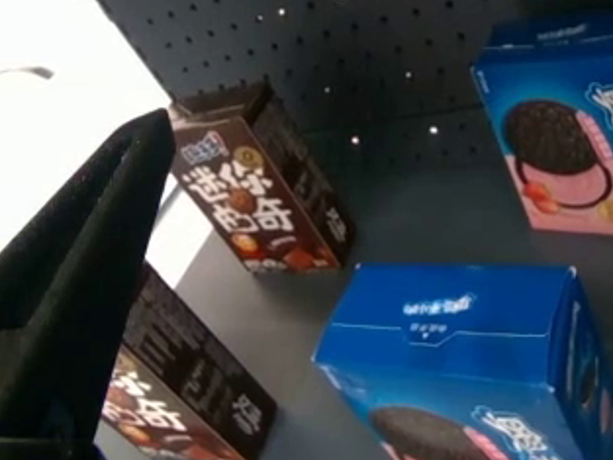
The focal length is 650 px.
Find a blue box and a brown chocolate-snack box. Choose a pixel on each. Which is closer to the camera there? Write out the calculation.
Blue box: at (461, 359), depth ≈ 22.4 cm
Brown chocolate-snack box: at (247, 173), depth ≈ 44.7 cm
Compare the depths: 22.4 < 44.7
Answer: blue box
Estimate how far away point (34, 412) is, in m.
0.07
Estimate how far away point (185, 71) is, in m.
0.56
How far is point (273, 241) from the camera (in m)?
0.50
